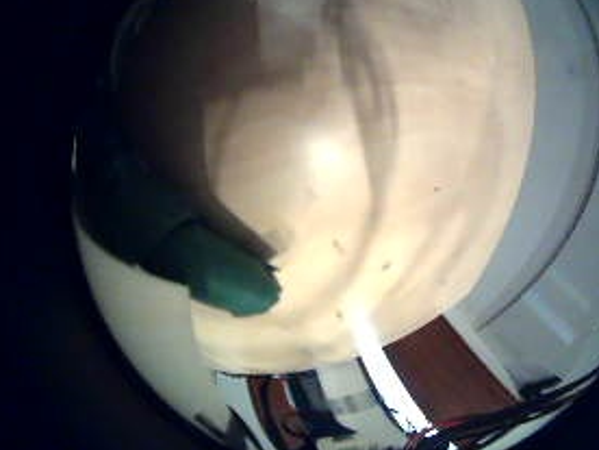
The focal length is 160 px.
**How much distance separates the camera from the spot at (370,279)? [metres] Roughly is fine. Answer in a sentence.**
The spot at (370,279) lies at roughly 0.10 metres from the camera.

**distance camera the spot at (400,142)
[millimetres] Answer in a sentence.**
In camera coordinates, the spot at (400,142) has a depth of 50 millimetres.

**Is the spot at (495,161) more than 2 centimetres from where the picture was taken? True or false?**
True

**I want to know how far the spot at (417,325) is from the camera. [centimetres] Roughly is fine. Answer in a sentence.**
The spot at (417,325) lies at roughly 22 centimetres from the camera.

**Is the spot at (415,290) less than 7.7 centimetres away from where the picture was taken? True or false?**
False

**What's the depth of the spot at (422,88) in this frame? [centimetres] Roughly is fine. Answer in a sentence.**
Looking through the camera, the spot at (422,88) is about 4 centimetres away.

